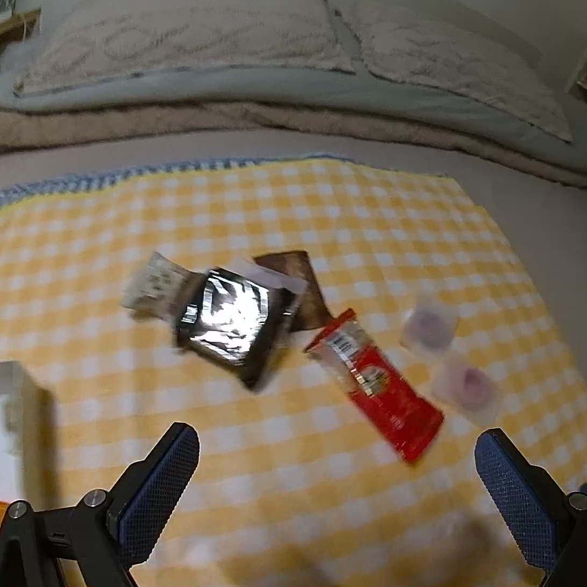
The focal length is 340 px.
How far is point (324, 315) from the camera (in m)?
0.280
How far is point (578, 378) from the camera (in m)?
0.313
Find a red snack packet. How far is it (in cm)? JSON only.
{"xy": [408, 422], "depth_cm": 22.5}
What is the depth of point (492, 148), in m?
0.598
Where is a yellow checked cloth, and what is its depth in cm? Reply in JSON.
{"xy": [301, 540], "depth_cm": 18.7}
